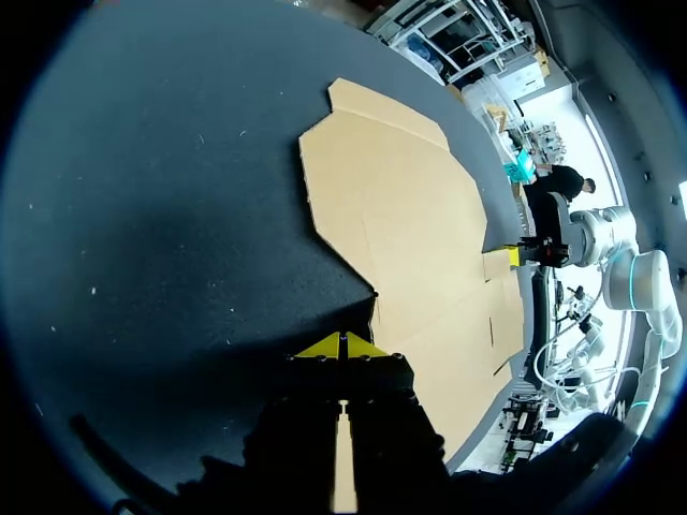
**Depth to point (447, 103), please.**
340mm

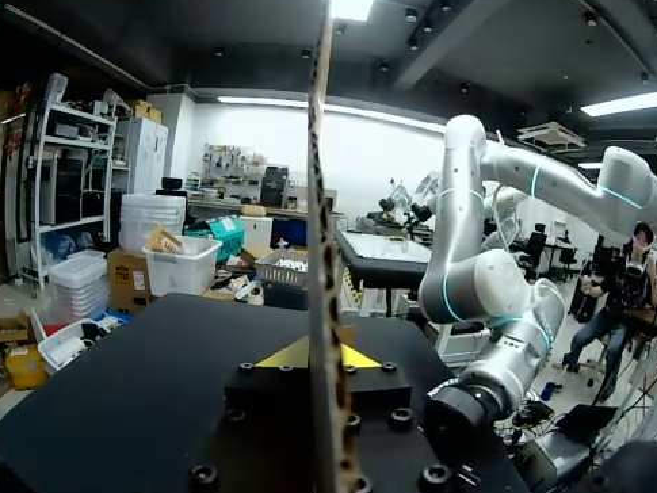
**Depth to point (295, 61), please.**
4061mm

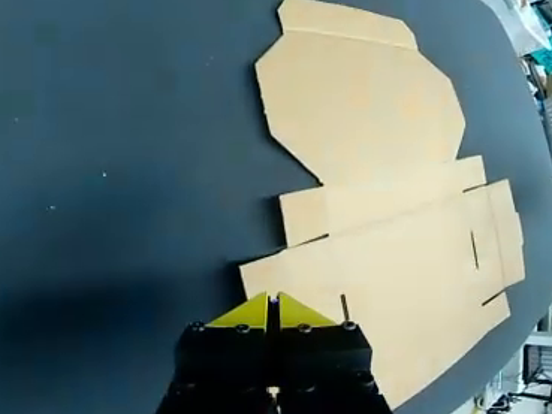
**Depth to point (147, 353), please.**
171mm

